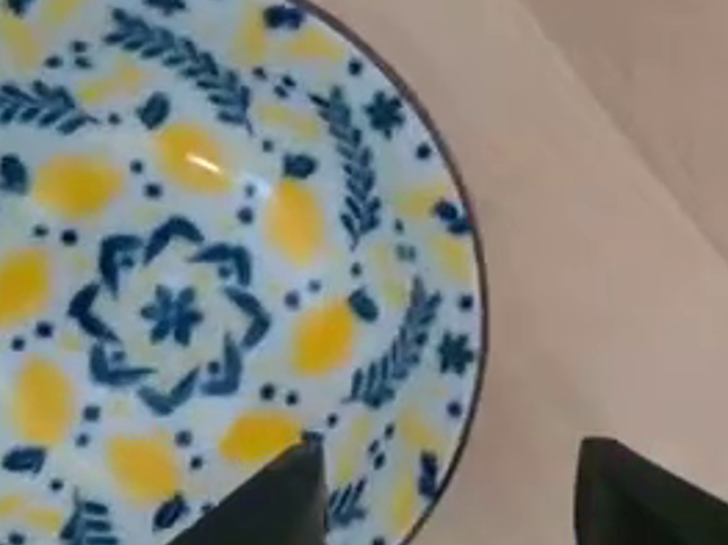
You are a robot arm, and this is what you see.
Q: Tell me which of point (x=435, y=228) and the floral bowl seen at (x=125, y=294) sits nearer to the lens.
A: It looks like point (x=435, y=228) is nearer.
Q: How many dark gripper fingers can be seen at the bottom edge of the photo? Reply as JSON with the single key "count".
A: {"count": 2}
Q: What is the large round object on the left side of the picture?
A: It is a patterned dish, like a plate or shallow bowl.
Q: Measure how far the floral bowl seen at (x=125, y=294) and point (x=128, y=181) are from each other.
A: approx 24 millimetres
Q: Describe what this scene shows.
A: A white dish decorated with yellow lemon-like shapes and blue leaves, dots and flowers sits on a plain, pale beige surface. The dish has a thin dark rim and is partly cut off by the left edge of the picture. Two dark gripper fingers reach in from the bottom, one of them overlapping the dish.
